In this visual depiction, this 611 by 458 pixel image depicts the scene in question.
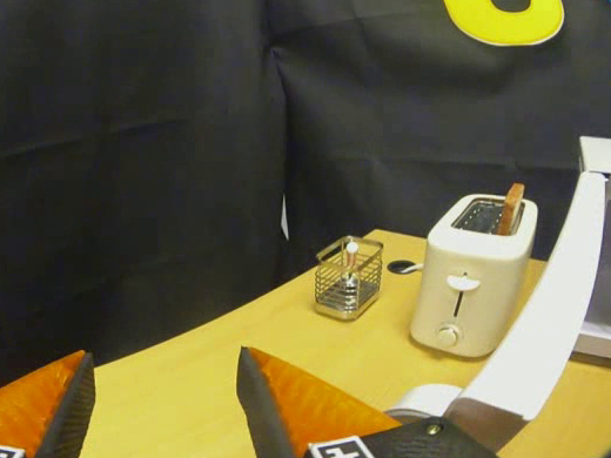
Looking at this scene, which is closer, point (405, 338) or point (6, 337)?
point (405, 338)

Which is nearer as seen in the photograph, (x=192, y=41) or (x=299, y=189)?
(x=192, y=41)

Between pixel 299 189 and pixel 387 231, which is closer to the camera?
pixel 387 231

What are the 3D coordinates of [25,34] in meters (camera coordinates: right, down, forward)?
(-0.462, -0.404, 0.461)

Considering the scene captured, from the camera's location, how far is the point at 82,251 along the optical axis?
2.138 ft

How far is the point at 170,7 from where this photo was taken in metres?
0.660

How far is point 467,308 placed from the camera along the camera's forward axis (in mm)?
401

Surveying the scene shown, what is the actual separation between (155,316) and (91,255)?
237 millimetres

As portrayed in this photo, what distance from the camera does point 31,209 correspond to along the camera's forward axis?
1.832 feet

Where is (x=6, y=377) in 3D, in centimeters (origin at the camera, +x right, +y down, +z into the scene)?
(-58.7, 38.9, 57.5)

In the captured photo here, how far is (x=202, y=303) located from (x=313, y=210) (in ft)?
1.336

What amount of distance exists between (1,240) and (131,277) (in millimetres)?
288

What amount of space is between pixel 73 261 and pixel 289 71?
746mm

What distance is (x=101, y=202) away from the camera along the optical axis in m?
0.658

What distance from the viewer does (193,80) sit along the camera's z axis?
741 millimetres

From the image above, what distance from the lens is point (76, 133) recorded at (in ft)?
1.935

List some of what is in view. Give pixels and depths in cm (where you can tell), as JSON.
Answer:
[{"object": "white toaster", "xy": [472, 274], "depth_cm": 38.6}, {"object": "small wire basket", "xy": [347, 278]}]

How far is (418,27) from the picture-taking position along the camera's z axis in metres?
0.724
